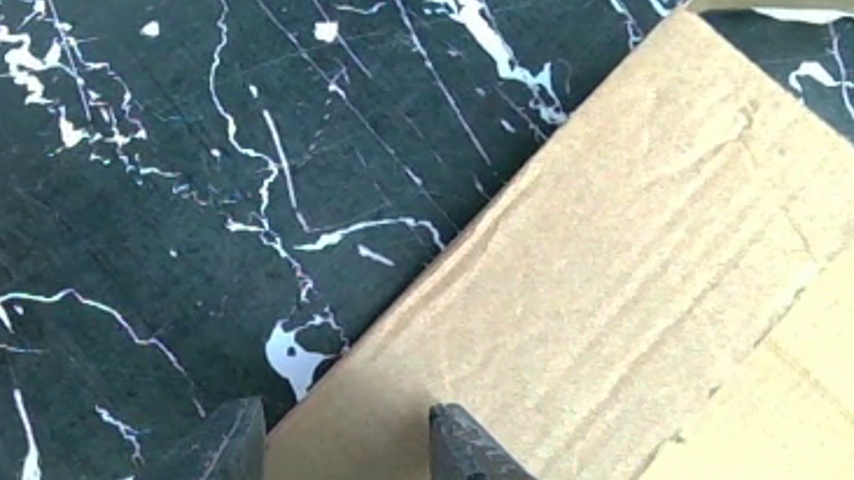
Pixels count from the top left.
Does the cardboard near x=691, y=320 appear on the right-hand side relative to the gripper?
1. Yes 2. No
1
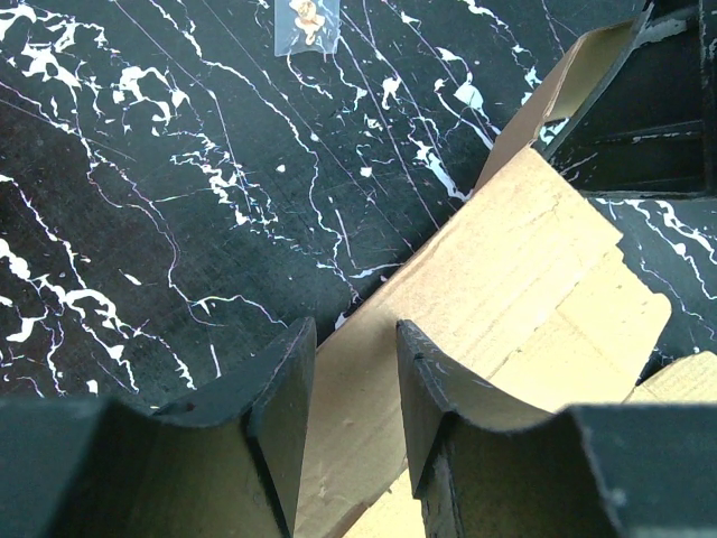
Does the cardboard near x=513, y=288 appear on the right-hand side relative to the gripper?
1. Yes 2. No
1
